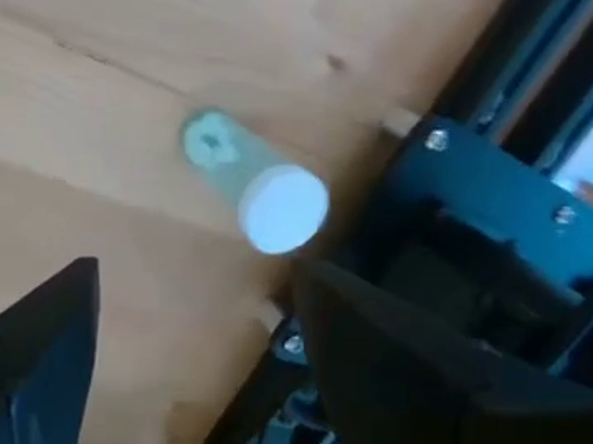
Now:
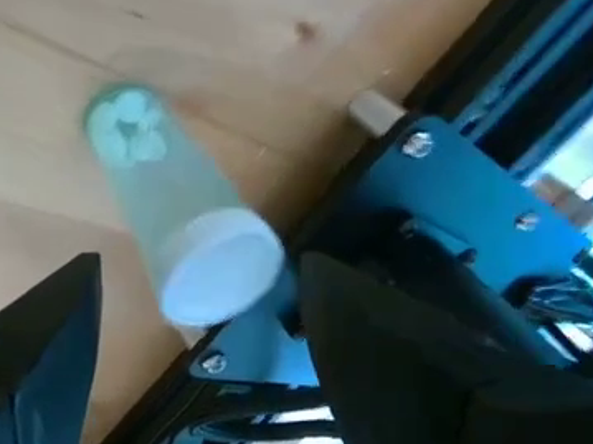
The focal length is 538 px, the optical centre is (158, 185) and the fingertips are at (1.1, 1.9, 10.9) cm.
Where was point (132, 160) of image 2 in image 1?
[215, 162]
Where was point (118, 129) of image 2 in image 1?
[204, 142]
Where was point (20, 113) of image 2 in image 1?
[137, 133]
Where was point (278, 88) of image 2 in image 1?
[319, 108]
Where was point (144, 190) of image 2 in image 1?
[224, 185]
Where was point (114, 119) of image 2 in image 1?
[201, 135]
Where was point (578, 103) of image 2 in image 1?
[583, 103]
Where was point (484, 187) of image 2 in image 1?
[508, 178]
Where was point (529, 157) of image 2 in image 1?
[550, 154]
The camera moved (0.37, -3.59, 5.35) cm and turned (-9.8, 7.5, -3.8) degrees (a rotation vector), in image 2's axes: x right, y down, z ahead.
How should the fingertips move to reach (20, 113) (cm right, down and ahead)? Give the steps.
In image 1: (137, 133)
Lens distortion: small
With the camera's turn undone = (137, 133) rotated by (9.8, -7.5, 3.8) degrees = (71, 32)
Shift in y = 32 - 113 = -81 px
Pixels from centre = 32 - 185 = -153 px
Depth = (focal length * move down - pixels from centre * move ahead) / shift = (538 * (-3.59) - (-153) * 5.35) / (-81) = (-1931.42 - (-818.55)) / (-81) = -1112.87 / (-81) = 13.7 cm
Right of the camera = (x - centre x) * depth / focal length = (20 - 158) * 13.7 / 538 = -3.5 cm
Down from the camera = (y - centre y) * depth / focal length = (113 - 185) * 13.7 / 538 = -1.8 cm
From the fingertips = (right, down, depth) - fingertips = (-3.5, -1.8, 13.7) - (1.1, 1.9, 10.9) = (-4.6, -3.7, 2.8) cm
Is that point where the fingertips would close? no
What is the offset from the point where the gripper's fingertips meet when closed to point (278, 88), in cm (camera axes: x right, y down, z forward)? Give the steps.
In image 1: (319, 108)
Lens distortion: small
With the camera's turn undone = (319, 108) rotated by (9.8, -7.5, 3.8) degrees = (257, 24)
Shift in y = 24 - 88 = -64 px
Pixels from centre = 24 - 185 = -161 px
Depth = (focal length * move down - pixels from centre * move ahead) / shift = (538 * (-3.59) - (-161) * 5.35) / (-64) = (-1931.42 - (-861.35)) / (-64) = -1070.07 / (-64) = 16.7 cm
Right of the camera = (x - centre x) * depth / focal length = (278 - 158) * 16.7 / 538 = 3.7 cm
Down from the camera = (y - centre y) * depth / focal length = (88 - 185) * 16.7 / 538 = -3.0 cm
From the fingertips = (right, down, depth) - fingertips = (3.7, -3.0, 16.7) - (1.1, 1.9, 10.9) = (2.6, -4.9, 5.8) cm
Is that point where the fingertips would close? no
